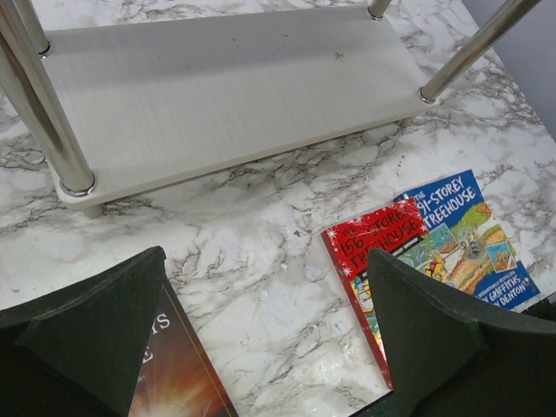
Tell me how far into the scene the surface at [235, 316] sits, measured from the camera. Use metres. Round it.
Maybe 0.37 metres.
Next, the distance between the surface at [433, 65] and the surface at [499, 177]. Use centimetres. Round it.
Looks like 24 centimetres.
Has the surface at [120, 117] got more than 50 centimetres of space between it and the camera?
nope
